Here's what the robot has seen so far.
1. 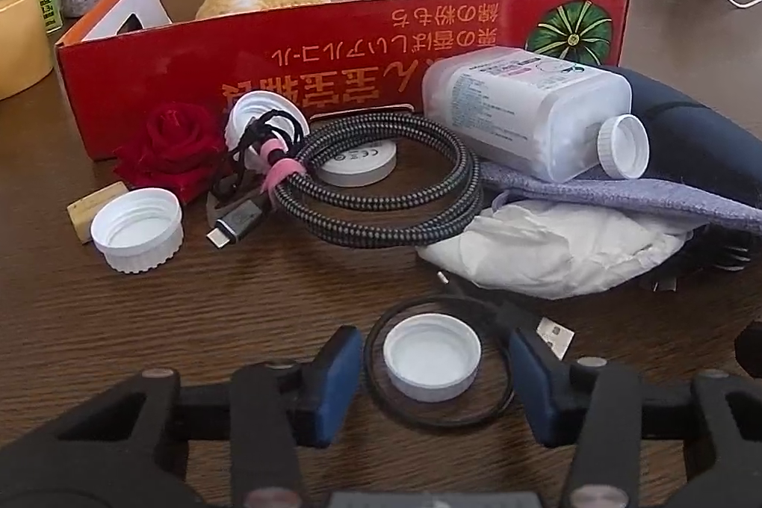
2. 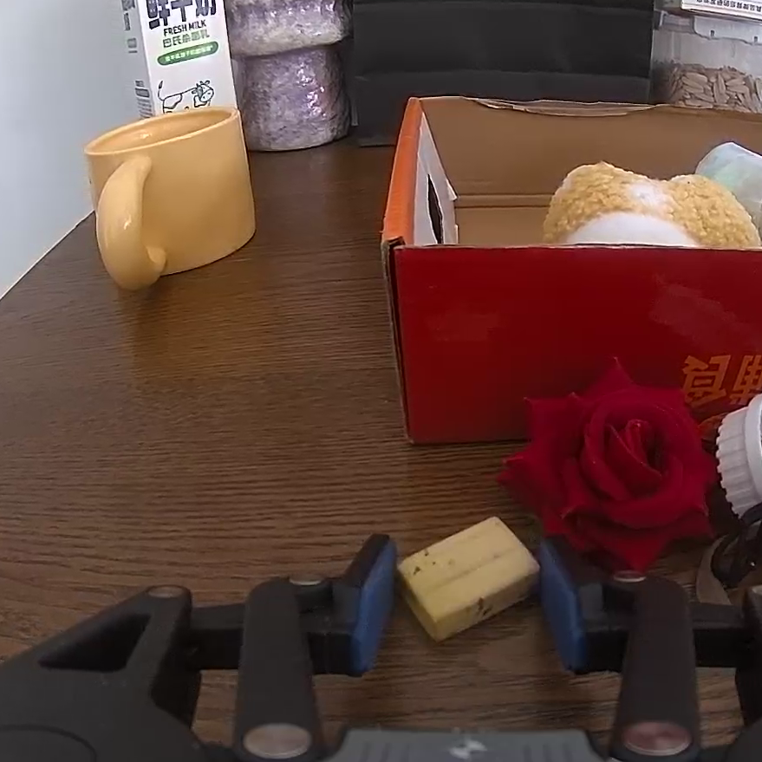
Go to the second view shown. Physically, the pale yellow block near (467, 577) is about 1.3 inches in length.
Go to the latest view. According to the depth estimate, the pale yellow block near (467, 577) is 6.1 inches from the camera.
